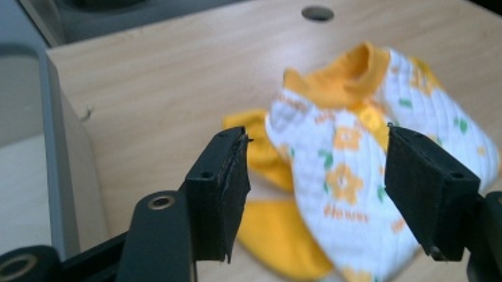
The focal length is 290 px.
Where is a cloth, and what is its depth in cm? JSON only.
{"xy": [319, 147], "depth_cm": 23.0}
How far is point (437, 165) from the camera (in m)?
0.072
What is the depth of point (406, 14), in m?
0.445
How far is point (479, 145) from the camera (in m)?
0.250
